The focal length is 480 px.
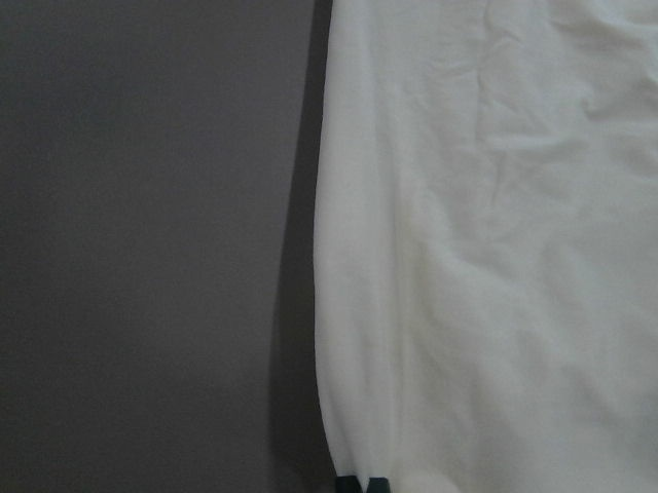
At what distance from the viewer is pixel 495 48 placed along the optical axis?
227mm

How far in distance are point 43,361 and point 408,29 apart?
0.662 ft

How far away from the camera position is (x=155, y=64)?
19.6cm

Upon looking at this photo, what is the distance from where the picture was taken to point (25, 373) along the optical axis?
160 mm

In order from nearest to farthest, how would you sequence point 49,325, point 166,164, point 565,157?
point 49,325 < point 166,164 < point 565,157

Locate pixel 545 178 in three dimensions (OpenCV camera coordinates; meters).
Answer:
(0.097, -0.032, 0.215)

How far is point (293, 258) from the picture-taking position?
190mm

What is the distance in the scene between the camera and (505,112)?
0.22 meters

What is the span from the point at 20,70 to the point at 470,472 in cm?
23.0

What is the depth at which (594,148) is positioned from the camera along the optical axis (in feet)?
0.72

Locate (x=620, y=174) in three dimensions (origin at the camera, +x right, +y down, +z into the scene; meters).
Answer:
(0.133, -0.034, 0.218)

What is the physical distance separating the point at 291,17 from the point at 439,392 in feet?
0.57

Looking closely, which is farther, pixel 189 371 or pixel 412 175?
pixel 412 175

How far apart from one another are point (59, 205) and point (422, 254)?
0.14 meters

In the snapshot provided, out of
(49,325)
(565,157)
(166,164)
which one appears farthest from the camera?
(565,157)

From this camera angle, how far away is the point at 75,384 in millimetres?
163

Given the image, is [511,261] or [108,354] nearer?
[108,354]

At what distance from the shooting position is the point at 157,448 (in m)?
0.16

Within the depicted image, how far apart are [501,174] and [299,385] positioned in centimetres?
12.6

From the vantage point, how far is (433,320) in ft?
0.63

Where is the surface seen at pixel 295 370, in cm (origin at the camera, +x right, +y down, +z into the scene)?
(-1.3, 4.6, 18.0)

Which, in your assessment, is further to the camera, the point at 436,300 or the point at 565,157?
the point at 565,157
